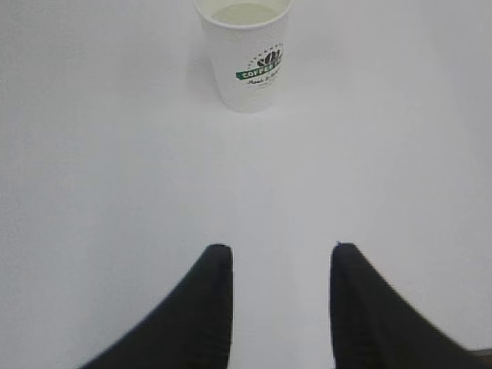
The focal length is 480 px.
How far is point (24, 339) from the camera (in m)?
0.343
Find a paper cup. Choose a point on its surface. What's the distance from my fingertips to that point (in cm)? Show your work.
Where the fingertips would meet: pixel (281, 280), depth: about 12.0 cm
Paper cup: pixel (246, 37), depth: about 39.4 cm
Ahead = object depth - fingertip depth = 39.4 - 12.0 = 27.4 cm
Right of the fingertips: about -2.4 cm
Down from the fingertips: about -12.7 cm
Total distance = sqrt(ahead^2 + right^2 + down^2) = sqrt(27.4^2 + (-2.4)^2 + (-12.7)^2) = 30.3 cm
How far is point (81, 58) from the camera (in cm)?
52.9
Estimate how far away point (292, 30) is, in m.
0.558
